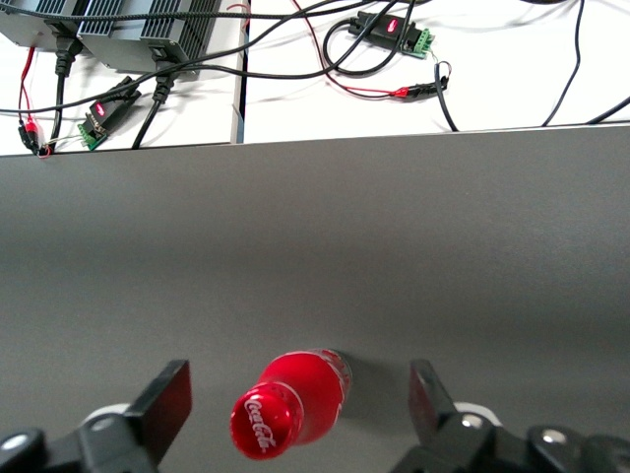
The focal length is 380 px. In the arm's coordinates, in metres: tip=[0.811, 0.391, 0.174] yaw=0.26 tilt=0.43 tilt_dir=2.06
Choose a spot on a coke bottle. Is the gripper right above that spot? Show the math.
Coke bottle: at (293, 402)
Where the gripper would land: (317, 361)
Gap right in the image ≈ -0.005 m
Gap up in the image ≈ -0.016 m
Image right, in the arm's axes = (cos(yaw), sin(yaw)) = (cos(0.26), sin(0.26)) = (0.966, 0.257)
Image up, in the arm's axes = (-sin(yaw), cos(yaw)) = (-0.257, 0.966)
Move = gap right × image right + gap up × image up = -0.005 × (0.966, 0.257) + (-0.016) × (-0.257, 0.966) = (-0.001, -0.017) m
New position = tip + move = (0.811, 0.391) + (-0.001, -0.017) = (0.810, 0.374) m
Distance to move = √((-0.001)² + (-0.017)²) = 0.017 m
Lined up (within 0.02 m)? 0.017 < 0.02, so yes
